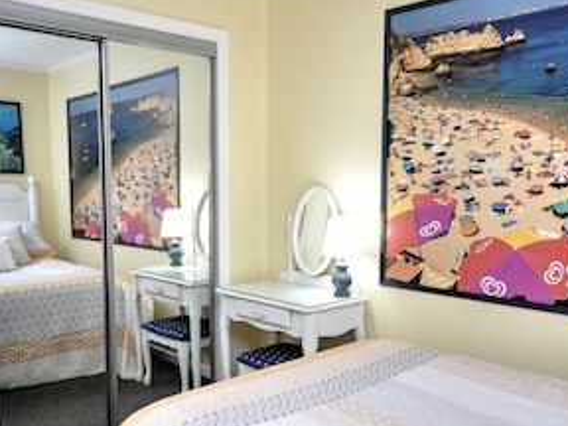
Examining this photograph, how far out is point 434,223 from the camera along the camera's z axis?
2657 millimetres

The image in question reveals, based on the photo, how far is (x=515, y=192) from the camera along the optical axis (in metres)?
2.38

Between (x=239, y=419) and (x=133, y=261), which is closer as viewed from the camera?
(x=239, y=419)

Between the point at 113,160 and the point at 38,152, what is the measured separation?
35 centimetres

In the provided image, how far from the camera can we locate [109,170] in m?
2.86

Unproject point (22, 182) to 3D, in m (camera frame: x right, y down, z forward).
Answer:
(-1.21, -0.13, 2.64)

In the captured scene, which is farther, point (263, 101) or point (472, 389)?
point (263, 101)

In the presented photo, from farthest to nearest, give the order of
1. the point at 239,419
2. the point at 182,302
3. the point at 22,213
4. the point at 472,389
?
the point at 182,302 → the point at 22,213 → the point at 472,389 → the point at 239,419

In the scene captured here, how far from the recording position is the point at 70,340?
2.87 m

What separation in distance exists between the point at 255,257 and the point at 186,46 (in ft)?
4.23

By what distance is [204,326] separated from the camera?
131 inches

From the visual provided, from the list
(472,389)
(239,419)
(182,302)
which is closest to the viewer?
(239,419)

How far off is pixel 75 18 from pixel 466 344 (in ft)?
7.76

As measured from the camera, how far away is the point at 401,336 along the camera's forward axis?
9.28 ft

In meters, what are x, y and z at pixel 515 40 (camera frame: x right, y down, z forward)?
(0.95, -0.70, 2.39)

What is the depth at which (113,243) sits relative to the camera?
290 cm

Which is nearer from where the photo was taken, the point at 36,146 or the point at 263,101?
the point at 36,146

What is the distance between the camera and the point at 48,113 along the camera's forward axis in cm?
276

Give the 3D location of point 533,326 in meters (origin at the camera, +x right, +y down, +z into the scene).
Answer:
(1.04, 0.48, 2.34)

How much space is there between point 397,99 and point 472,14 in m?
0.49

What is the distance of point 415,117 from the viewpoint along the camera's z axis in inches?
108

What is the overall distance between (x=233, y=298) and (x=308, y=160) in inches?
35.1

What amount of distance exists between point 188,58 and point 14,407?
2039mm
